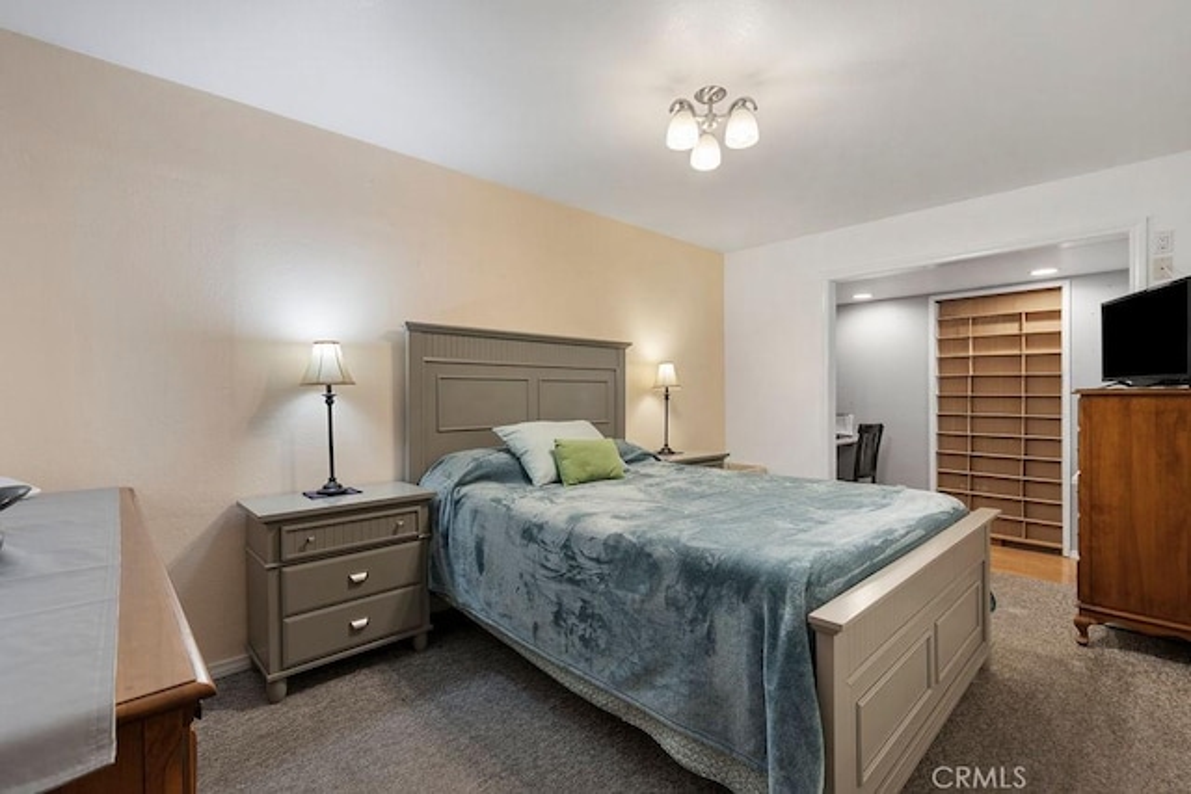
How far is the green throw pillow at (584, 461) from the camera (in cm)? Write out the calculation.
Edges: (554, 461), (623, 461)
Real size ≈ 35.9 cm
Size in the image = 623 - 554 = 69 px
Focal length ≈ 550 px
Depth = focal length * real size / size in the image = 550 * 35.9 / 69 = 286.2 cm
